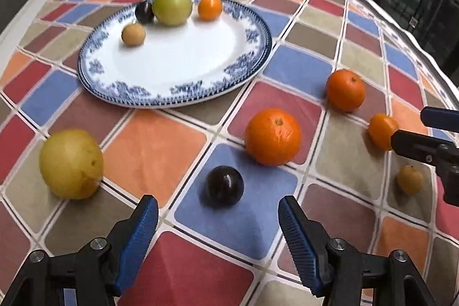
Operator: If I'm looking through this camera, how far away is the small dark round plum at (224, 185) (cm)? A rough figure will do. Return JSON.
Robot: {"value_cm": 13}
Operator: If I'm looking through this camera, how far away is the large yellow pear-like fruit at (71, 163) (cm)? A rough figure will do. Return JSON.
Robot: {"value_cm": 12}
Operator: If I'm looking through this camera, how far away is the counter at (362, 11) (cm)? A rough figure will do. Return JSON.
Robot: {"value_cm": 34}
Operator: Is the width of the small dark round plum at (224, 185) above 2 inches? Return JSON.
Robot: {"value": false}
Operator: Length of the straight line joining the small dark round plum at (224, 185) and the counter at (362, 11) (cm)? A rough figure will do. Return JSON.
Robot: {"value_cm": 46}
